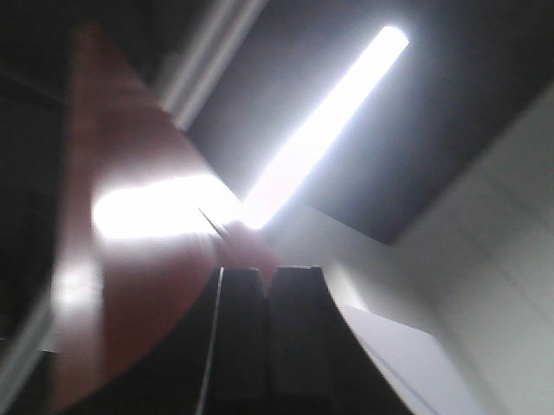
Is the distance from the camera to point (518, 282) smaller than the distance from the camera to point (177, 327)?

nope

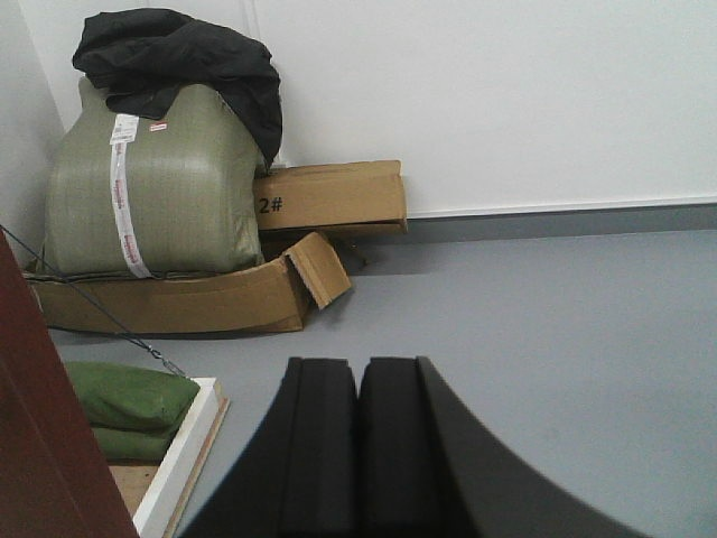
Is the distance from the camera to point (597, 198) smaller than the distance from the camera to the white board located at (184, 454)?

nope

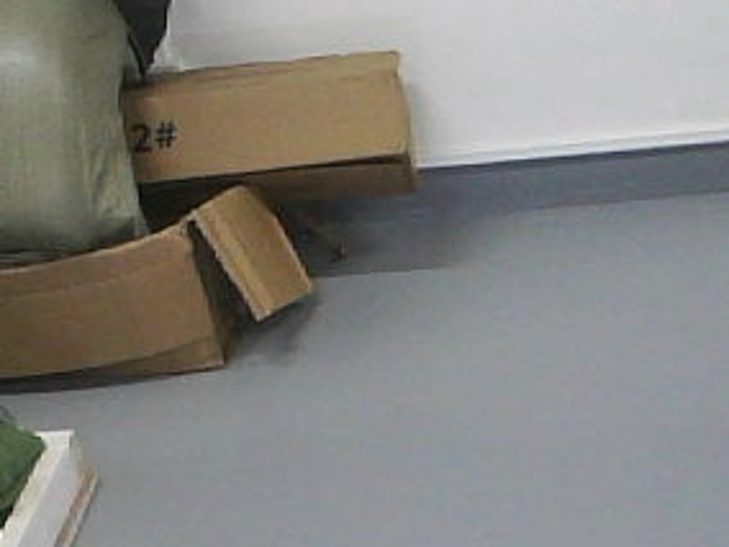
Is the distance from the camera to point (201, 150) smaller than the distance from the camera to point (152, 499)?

nope

